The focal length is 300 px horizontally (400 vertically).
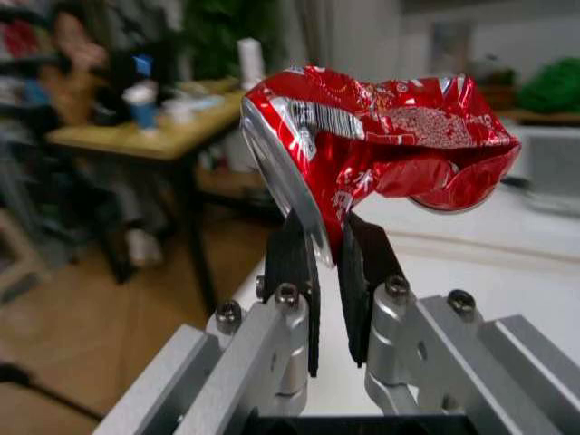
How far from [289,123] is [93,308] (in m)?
1.992

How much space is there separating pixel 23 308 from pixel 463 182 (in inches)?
95.82

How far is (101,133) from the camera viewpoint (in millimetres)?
1353

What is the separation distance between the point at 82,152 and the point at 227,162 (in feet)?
4.833

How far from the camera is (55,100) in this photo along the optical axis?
1508 millimetres

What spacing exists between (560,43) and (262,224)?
1.957m

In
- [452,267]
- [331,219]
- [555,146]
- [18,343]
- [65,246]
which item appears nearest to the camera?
[331,219]

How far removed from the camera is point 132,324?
1555 mm

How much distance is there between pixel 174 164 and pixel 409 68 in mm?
1841

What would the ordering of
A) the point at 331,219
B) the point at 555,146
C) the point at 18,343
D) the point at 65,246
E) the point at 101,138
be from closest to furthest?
1. the point at 331,219
2. the point at 555,146
3. the point at 101,138
4. the point at 18,343
5. the point at 65,246

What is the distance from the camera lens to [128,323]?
156.6 cm

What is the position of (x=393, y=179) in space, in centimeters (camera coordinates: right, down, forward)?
(4.5, -1.3, 12.5)

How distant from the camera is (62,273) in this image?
2.003 meters

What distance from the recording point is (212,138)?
3.767 ft

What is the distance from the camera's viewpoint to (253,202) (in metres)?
1.944

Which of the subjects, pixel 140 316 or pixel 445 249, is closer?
pixel 445 249

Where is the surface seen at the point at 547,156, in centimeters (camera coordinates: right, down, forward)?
(41.3, -7.4, 45.8)

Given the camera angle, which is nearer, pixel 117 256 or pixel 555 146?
pixel 555 146

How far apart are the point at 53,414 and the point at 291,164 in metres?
1.666

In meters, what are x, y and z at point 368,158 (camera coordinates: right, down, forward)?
(0.033, -0.019, 0.119)

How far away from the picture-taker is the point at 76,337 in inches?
61.11

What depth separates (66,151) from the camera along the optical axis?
1.459m

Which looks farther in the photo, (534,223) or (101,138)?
(101,138)
